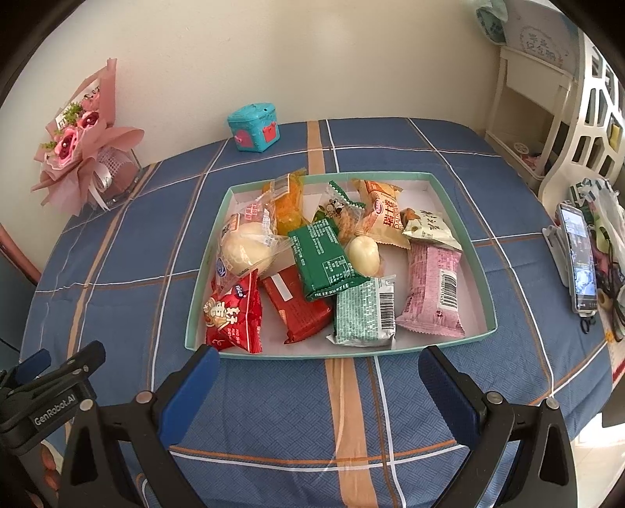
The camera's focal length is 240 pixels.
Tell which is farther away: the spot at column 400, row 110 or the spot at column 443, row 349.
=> spot at column 400, row 110
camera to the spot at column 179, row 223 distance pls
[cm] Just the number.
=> 33.6
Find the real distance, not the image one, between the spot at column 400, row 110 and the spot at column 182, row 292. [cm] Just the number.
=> 59.9
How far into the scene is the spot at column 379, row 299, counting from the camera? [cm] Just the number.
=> 20.4
